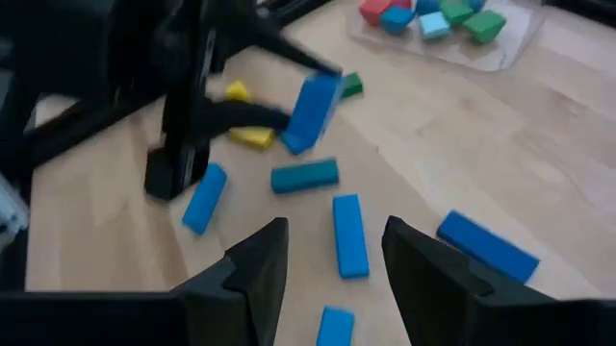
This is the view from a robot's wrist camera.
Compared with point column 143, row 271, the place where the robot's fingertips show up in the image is higher.
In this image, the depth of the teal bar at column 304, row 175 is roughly 32.8 centimeters.
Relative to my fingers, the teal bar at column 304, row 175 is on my left.
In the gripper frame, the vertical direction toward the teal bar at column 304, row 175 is down.
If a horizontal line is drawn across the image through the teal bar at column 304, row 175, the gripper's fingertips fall below it.
